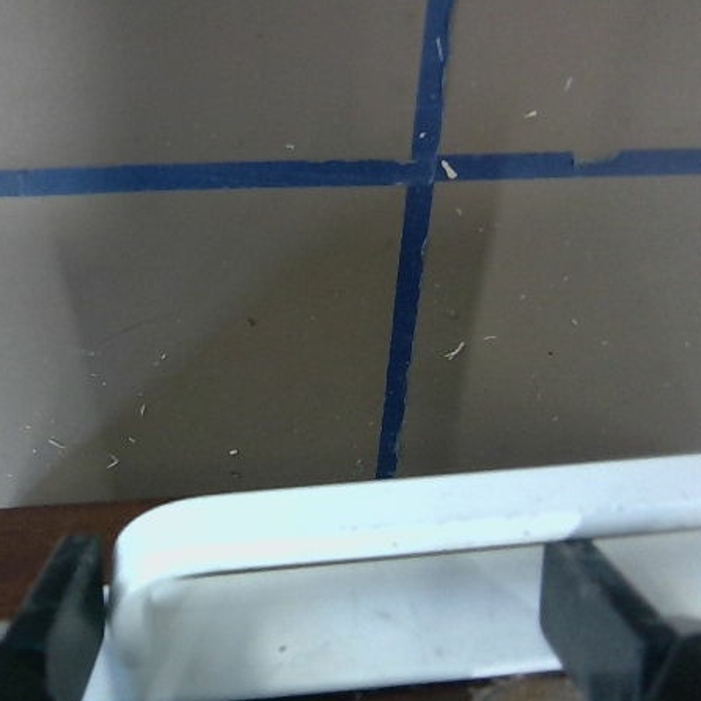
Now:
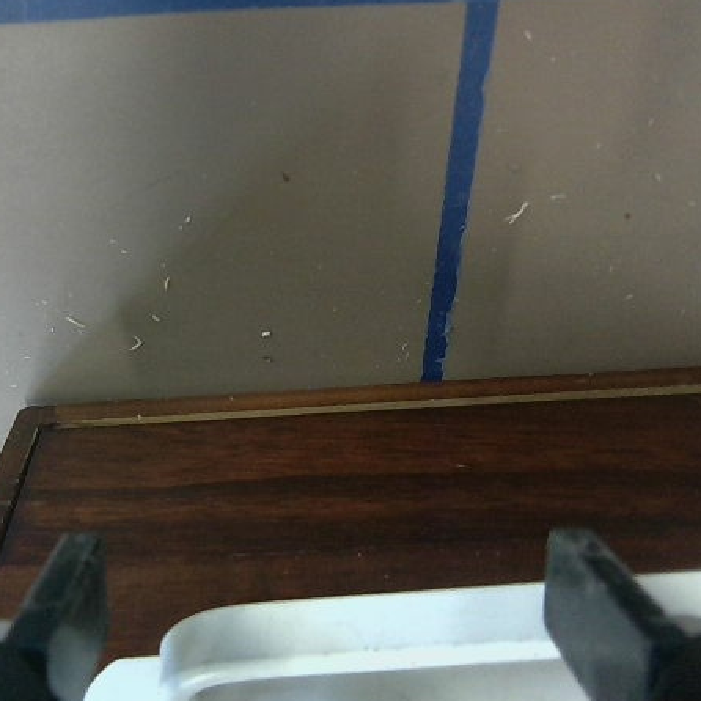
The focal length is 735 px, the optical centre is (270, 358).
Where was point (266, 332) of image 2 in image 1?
[234, 451]
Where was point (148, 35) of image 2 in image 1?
[131, 208]
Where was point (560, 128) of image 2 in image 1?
[489, 283]
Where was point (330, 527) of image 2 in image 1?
hidden
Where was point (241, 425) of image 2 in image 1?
hidden
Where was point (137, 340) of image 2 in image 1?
[113, 459]
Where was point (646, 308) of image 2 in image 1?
[571, 428]
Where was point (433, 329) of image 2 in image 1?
[384, 447]
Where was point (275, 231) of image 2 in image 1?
[242, 366]
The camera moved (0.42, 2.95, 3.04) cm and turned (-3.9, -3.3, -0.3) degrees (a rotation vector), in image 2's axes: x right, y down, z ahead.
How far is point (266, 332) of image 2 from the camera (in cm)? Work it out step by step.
Same point in image 1: (234, 451)
Lens distortion: small
Without the rotation = (234, 451) rotated by (3.9, 3.3, 0.3) degrees = (276, 400)
Parallax in y = 400 - 332 = 68 px
Pixels from centre = 400 - 358 = 42 px
Depth = (focal length * move down - pixels from centre * move ahead) / parallax = (735 * 2.95 - 42 * 3.04) / 68 = (2168.25 - 127.68) / 68 = 2040.57 / 68 = 30.0 cm
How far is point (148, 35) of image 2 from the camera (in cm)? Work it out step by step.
Same point in image 1: (131, 208)
Lens distortion: small
Without the rotation = (131, 208) rotated by (3.9, 3.3, 0.3) degrees = (173, 156)
Parallax in y = 156 - 35 = 121 px
Pixels from centre = 156 - 358 = -202 px
Depth = (focal length * move down - pixels from centre * move ahead) / parallax = (735 * 2.95 - (-202) * 3.04) / 121 = (2168.25 - (-614.08)) / 121 = 2782.33 / 121 = 23.0 cm
